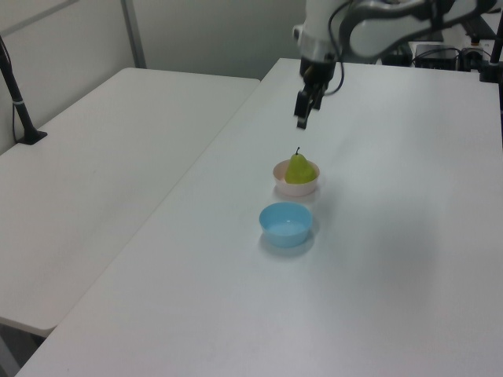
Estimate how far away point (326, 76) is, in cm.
100.2
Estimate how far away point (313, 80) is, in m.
1.007
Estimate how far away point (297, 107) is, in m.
1.024
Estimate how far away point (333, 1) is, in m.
0.883
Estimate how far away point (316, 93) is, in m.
1.040
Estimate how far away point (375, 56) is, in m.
0.850
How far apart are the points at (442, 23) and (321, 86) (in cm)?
30.9
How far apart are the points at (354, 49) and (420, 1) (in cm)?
13.0
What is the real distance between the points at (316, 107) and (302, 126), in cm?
10.0
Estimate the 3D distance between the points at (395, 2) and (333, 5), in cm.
11.1
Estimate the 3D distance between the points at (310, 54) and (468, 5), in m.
0.303
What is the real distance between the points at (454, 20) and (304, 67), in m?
0.307
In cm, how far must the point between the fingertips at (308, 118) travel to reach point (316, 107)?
4.4
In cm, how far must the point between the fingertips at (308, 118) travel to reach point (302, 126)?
5.9
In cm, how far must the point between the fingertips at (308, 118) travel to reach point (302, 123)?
6.1
